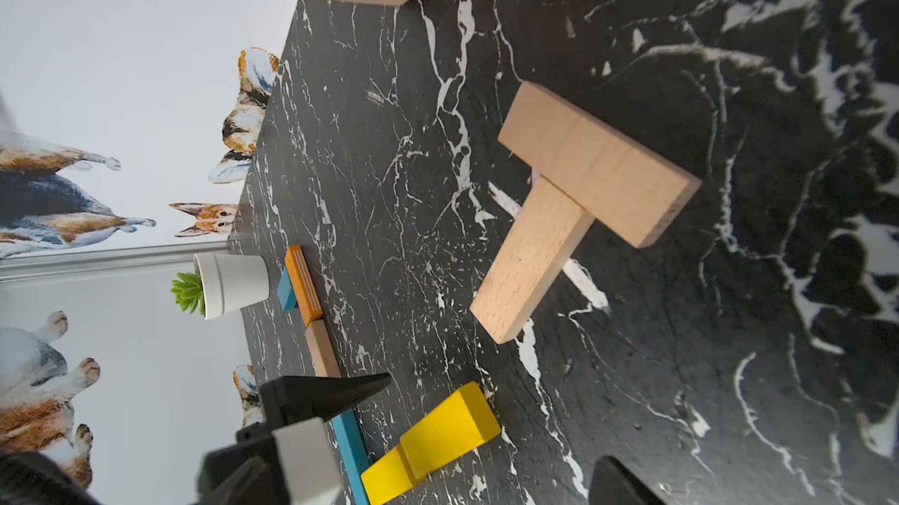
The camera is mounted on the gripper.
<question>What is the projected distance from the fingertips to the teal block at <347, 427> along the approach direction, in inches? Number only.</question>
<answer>7.6</answer>
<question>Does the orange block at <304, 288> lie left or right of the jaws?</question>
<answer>left</answer>
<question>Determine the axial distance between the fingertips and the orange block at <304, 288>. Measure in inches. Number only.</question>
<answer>11.7</answer>
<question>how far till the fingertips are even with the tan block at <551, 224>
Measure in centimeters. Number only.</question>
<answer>7.8</answer>
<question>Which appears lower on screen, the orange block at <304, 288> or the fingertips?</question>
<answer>the fingertips</answer>
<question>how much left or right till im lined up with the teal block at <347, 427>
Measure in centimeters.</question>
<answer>8.9 to the left</answer>
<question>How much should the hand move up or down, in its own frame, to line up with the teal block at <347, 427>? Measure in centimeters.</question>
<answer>20.4 down</answer>
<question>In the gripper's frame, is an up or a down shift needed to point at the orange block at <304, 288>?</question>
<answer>down</answer>
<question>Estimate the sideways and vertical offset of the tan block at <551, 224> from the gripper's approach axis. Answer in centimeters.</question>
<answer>4.8 to the right / 3.8 up</answer>
